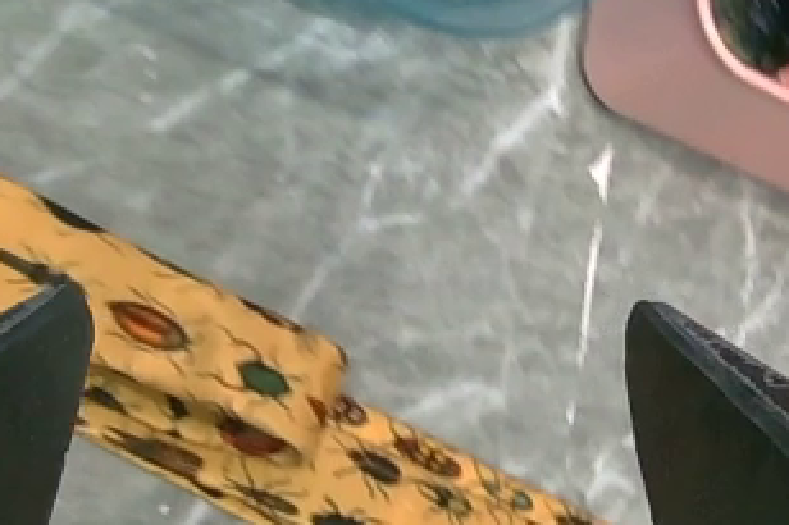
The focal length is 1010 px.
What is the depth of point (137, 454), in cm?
31.6
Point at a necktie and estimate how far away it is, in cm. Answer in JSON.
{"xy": [211, 390], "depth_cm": 29.7}
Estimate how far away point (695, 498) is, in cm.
11.5
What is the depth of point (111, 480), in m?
0.317
